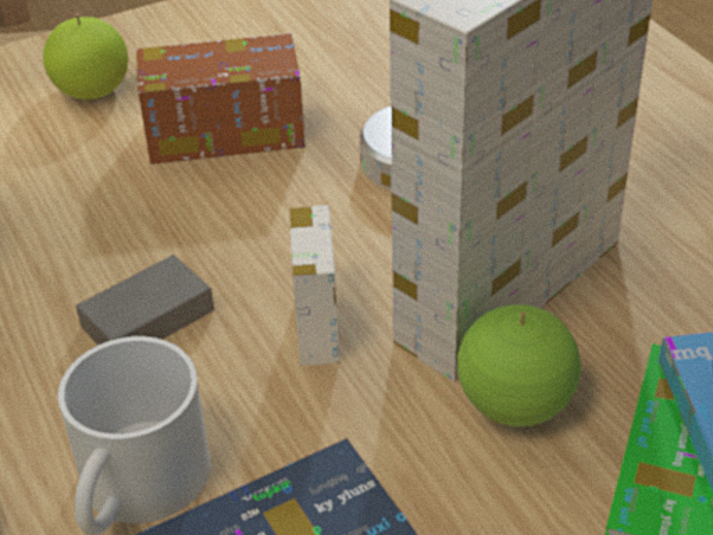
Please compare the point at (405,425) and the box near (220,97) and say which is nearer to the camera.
The point at (405,425) is nearer the lens.
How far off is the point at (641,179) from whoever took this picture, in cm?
Close to 102.7 cm.
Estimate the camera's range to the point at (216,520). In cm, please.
It's roughly 77.0 cm from the lens.
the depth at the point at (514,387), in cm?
I'd say 78.8 cm.
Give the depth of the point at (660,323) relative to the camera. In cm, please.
90.3 cm or so.
